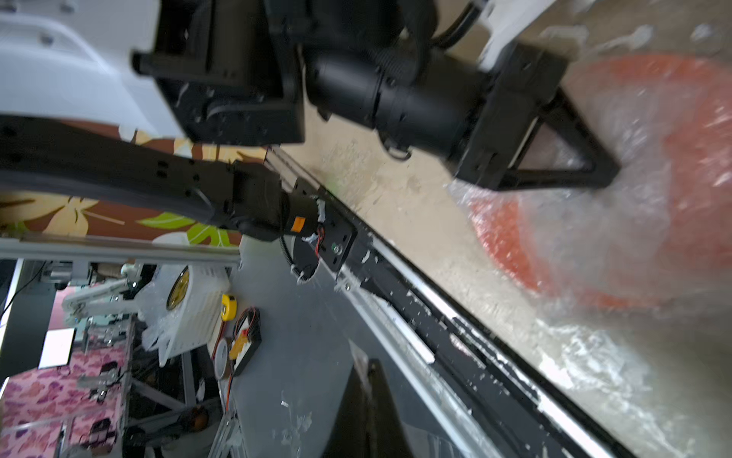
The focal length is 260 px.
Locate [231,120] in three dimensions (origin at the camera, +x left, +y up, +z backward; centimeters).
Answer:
(8.1, 6.2, -15.8)

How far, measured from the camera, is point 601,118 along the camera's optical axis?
6.90 inches

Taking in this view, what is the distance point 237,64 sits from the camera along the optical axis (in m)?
0.14

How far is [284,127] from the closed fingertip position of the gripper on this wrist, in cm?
14.0

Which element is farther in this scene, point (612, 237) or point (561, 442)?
point (561, 442)

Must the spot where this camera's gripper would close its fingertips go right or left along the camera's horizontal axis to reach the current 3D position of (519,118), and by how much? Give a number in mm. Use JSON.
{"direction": "right", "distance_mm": 77}

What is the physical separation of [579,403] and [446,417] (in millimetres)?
106

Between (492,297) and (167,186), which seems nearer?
(492,297)

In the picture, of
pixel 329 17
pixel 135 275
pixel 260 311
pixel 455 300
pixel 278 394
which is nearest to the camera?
pixel 329 17

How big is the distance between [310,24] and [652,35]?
22.0 centimetres

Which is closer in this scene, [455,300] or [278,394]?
[455,300]

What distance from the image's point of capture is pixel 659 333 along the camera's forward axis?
5.94 inches

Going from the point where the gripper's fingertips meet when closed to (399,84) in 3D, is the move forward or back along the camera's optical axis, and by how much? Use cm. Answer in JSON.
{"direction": "forward", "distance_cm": 5.7}

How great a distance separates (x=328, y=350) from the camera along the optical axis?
0.37 m

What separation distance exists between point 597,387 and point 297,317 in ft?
1.26

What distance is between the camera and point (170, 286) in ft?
2.63

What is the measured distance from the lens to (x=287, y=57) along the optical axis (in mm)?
140

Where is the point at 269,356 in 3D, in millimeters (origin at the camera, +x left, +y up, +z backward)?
(180, -229, -492)

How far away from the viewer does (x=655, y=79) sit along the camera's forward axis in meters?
0.16

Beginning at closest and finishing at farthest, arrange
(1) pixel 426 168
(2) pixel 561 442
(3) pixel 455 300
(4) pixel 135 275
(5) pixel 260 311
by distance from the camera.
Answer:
(2) pixel 561 442 → (3) pixel 455 300 → (1) pixel 426 168 → (5) pixel 260 311 → (4) pixel 135 275

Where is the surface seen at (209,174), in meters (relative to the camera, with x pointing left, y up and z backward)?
(0.174, 0.057, -0.289)

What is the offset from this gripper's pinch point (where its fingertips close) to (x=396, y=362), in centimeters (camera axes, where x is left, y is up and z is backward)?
(-3.5, -8.6, -18.5)

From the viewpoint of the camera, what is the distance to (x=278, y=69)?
0.15 metres

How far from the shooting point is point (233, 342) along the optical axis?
1.941 ft

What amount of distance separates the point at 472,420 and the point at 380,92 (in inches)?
9.91

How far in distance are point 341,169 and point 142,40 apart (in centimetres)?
28.6
